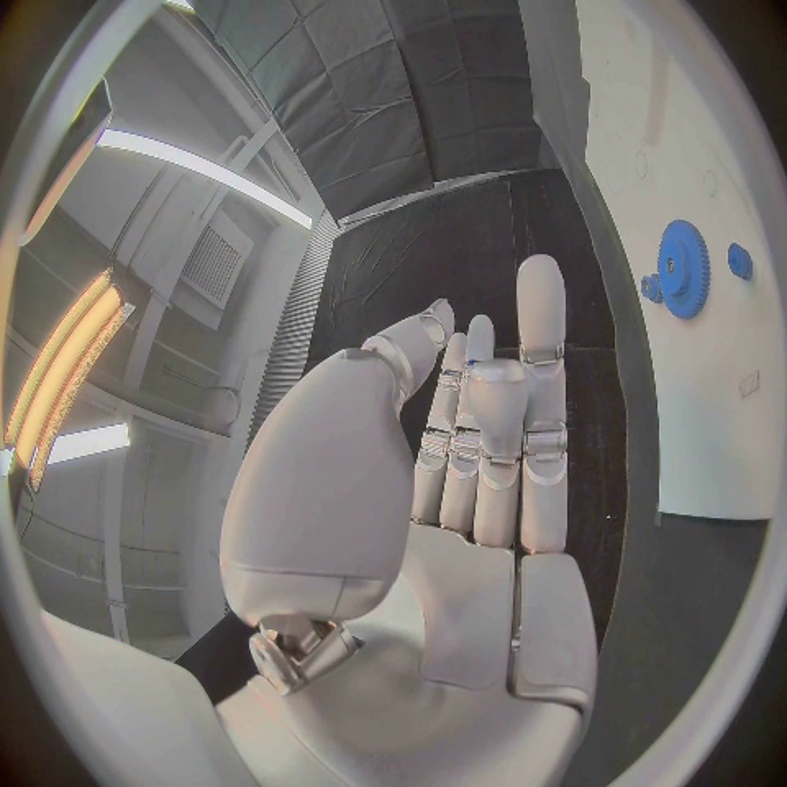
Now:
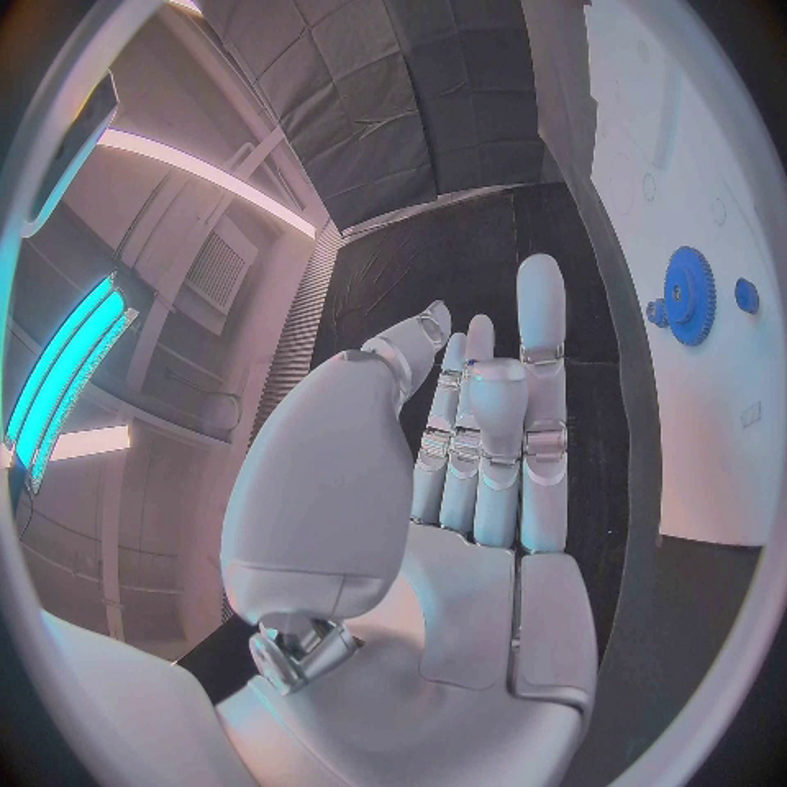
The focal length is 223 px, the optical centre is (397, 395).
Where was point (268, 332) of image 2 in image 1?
[265, 324]
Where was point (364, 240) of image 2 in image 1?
[361, 229]
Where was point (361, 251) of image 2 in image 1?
[357, 240]
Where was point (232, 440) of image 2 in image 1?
[231, 434]
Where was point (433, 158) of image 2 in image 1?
[429, 145]
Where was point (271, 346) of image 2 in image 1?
[268, 339]
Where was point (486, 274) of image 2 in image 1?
[482, 261]
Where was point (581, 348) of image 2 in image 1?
[578, 335]
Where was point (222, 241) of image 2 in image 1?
[217, 235]
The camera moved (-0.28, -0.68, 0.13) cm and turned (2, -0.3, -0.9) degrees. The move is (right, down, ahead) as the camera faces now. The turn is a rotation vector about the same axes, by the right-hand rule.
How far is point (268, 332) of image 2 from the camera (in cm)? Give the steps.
Same point in image 1: (265, 324)
Lens distortion: too large to triangulate
Depth ≈ 147.1 cm
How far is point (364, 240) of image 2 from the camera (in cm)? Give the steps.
Same point in image 1: (361, 229)
Lens distortion: too large to triangulate
Depth ≈ 123.0 cm
